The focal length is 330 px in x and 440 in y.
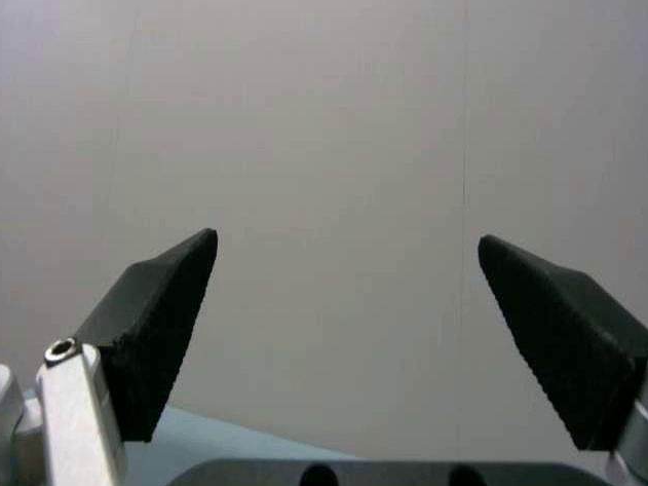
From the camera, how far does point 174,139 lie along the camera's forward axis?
1090 mm

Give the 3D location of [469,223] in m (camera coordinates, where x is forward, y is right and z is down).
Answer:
(0.861, 0.376, -0.037)

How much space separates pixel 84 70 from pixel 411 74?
118.0 cm

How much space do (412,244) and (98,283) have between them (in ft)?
3.300

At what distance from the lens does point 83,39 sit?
1.244 meters

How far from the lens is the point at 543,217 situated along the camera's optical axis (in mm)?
823

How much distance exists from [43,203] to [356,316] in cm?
116.5

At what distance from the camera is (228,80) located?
107.1cm

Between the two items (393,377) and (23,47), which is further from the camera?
(23,47)

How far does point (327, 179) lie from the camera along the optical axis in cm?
95.7

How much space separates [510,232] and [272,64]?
2.536ft

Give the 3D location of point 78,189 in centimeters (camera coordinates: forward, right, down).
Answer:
(115.3, -86.6, -14.1)

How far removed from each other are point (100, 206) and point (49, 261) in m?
0.243

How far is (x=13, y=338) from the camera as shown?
1.133 metres

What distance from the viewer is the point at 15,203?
1207mm

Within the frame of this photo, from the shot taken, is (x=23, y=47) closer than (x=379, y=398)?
No

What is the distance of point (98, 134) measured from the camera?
1166 millimetres

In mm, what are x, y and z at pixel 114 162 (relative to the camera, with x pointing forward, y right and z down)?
(1134, -724, -207)

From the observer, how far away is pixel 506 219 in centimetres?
84.2

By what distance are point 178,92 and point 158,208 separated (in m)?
0.300
